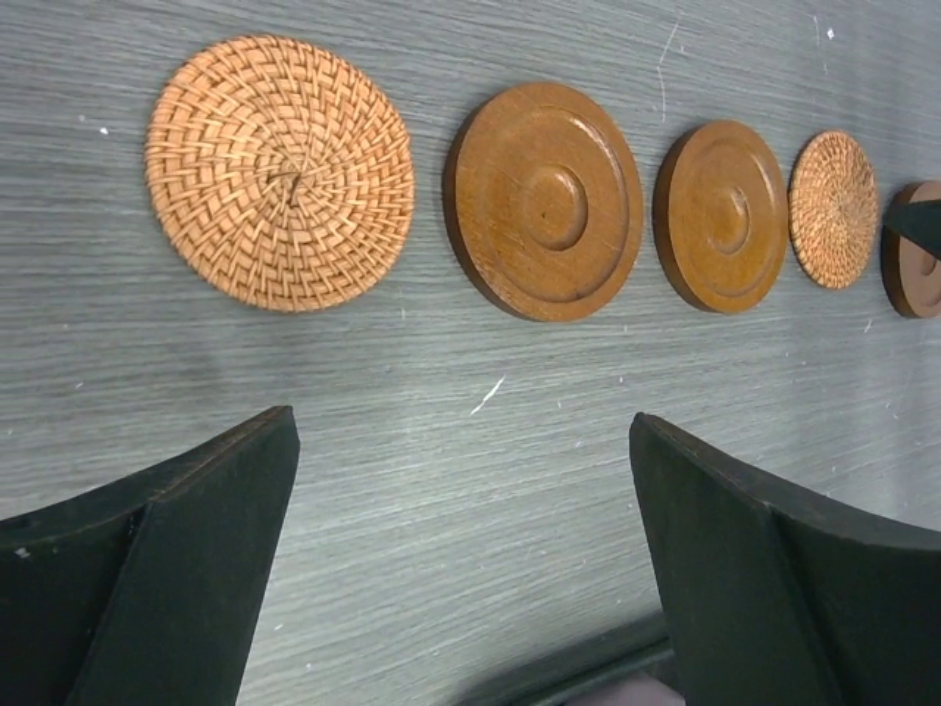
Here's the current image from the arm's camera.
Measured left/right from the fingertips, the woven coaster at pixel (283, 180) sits 6.7 cm to the left.
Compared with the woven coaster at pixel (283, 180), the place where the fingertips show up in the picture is lower.
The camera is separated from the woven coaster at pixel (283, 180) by 20.8 cm.
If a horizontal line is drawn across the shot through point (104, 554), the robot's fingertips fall above it.
